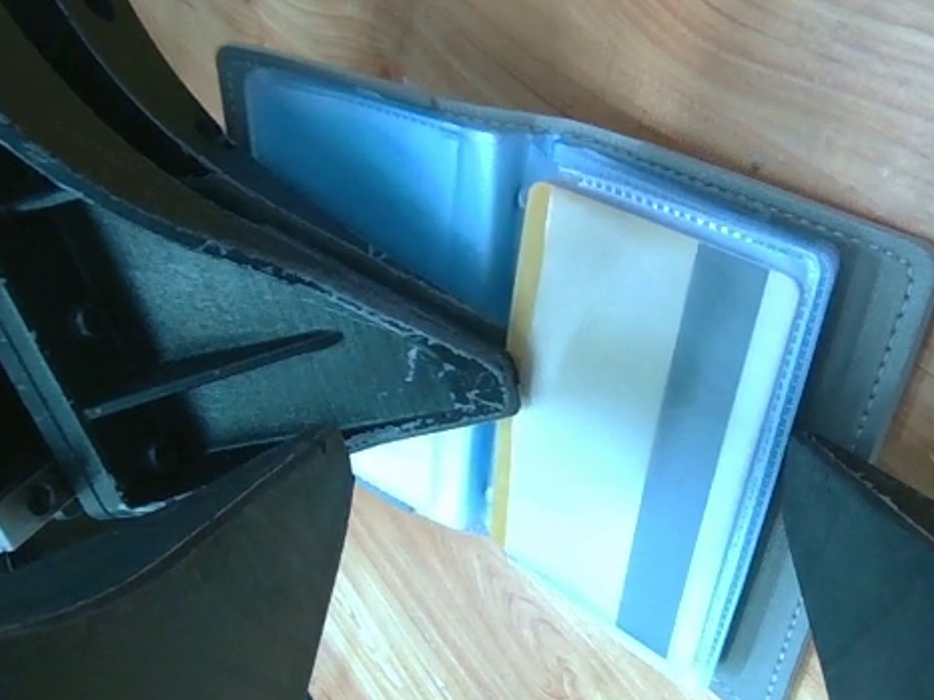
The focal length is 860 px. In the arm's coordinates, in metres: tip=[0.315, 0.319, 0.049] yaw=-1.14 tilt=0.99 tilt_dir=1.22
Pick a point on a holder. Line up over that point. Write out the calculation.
Holder: at (568, 470)
Where the gripper would land: (614, 424)
Gap right in the picture ≈ -0.013 m
Gap up in the picture ≈ -0.013 m
Picture right, in the arm's axes = (cos(yaw), sin(yaw)) = (cos(-1.14), sin(-1.14)) = (0.418, -0.909)
Picture up, in the arm's axes = (-sin(yaw), cos(yaw)) = (0.909, 0.418)
Move = gap right × picture right + gap up × picture up = -0.013 × (0.418, -0.909) + (-0.013) × (0.909, 0.418) = (-0.017, 0.006) m
Goal = tip + move = (0.315, 0.319) + (-0.017, 0.006) = (0.298, 0.325) m
Length of the move = √((-0.017)² + 0.006²) = 0.018 m
Lined up already (within 0.02 m)? 0.018 < 0.02, so yes
